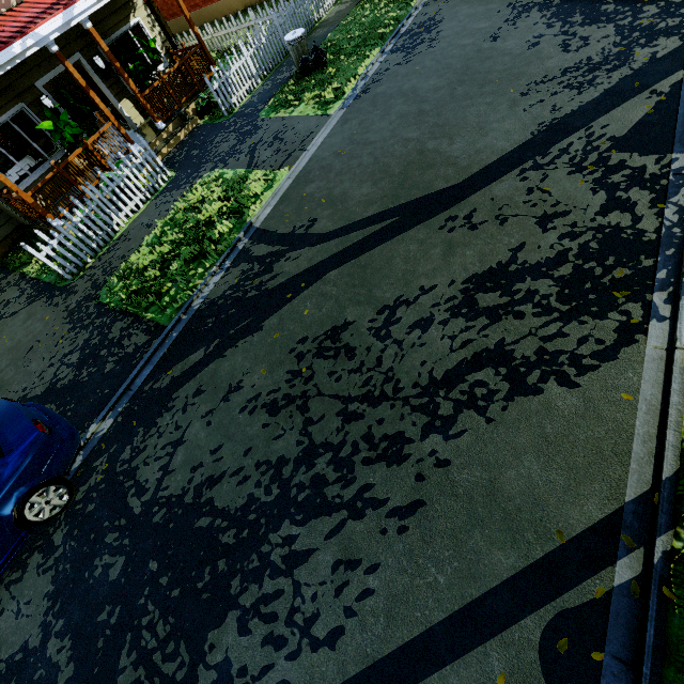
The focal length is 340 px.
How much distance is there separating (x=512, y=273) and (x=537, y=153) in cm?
260

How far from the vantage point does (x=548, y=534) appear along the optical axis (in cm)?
305

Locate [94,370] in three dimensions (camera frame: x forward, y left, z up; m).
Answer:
(6.39, 4.63, -0.53)

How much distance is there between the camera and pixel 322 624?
3.24 metres

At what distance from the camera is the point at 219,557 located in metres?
3.87

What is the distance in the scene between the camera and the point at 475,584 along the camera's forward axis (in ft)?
9.95

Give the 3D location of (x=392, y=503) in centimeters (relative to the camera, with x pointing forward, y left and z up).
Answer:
(359, -53, -170)

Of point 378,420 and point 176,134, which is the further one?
point 176,134

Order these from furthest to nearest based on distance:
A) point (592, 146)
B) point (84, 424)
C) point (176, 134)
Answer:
point (176, 134), point (84, 424), point (592, 146)

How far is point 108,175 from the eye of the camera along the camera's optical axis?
974 centimetres

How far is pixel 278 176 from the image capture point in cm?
811

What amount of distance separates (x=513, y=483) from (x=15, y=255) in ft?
45.5

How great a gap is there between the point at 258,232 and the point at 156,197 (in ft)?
14.6

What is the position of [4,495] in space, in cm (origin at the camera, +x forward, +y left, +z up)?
(430, 424, -193)

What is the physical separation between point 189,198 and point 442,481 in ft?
28.8

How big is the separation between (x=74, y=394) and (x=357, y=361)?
5350 mm

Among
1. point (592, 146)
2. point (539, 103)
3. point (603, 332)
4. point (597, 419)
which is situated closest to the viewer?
point (597, 419)

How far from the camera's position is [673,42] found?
237 inches

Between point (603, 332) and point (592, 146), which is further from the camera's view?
point (592, 146)

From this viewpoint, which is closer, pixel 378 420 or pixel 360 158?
pixel 378 420

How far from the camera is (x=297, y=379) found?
481 centimetres

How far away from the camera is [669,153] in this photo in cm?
481

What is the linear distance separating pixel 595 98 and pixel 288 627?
349 inches
